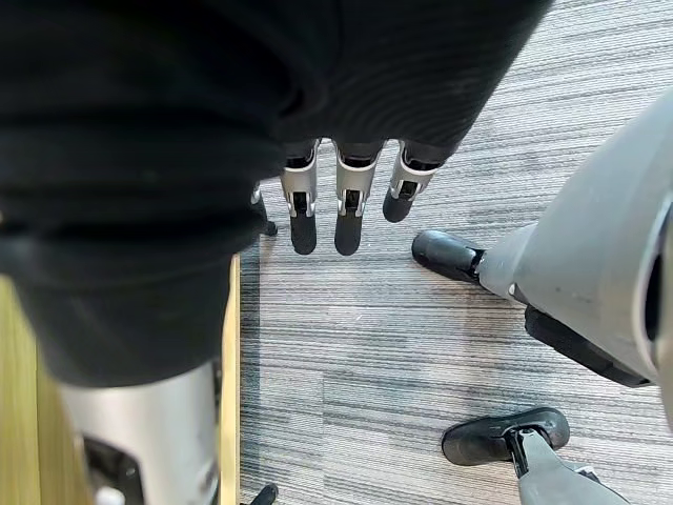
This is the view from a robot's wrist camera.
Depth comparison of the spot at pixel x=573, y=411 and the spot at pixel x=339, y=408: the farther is the spot at pixel x=339, y=408.
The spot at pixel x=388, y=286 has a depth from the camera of 566 mm.
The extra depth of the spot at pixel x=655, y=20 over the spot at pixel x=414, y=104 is 376 mm.
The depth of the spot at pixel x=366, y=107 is 63 mm.
